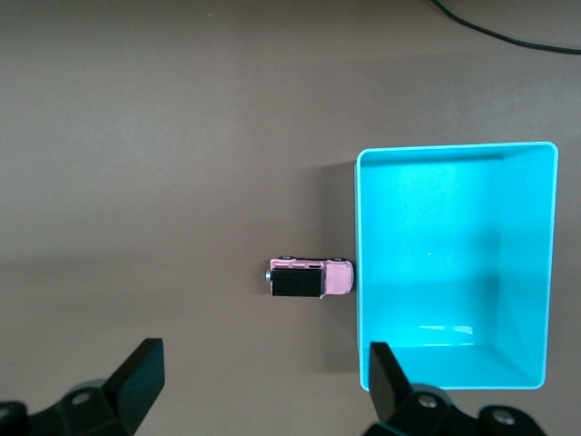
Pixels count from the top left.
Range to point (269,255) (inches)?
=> 21.7 inches
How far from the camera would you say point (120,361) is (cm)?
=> 58.6 centimeters
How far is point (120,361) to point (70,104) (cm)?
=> 42.2 centimeters
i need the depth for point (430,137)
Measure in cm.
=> 51.7 centimeters
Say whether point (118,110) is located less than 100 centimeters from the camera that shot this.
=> Yes
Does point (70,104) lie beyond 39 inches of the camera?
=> No
